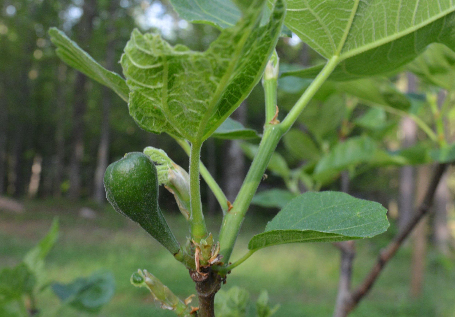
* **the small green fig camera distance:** 8.1 inches
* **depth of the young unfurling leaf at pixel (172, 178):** 8.8 inches
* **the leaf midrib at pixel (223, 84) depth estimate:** 7.4 inches
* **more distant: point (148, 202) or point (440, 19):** point (440, 19)
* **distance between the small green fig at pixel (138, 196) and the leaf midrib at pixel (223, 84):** 2.1 inches
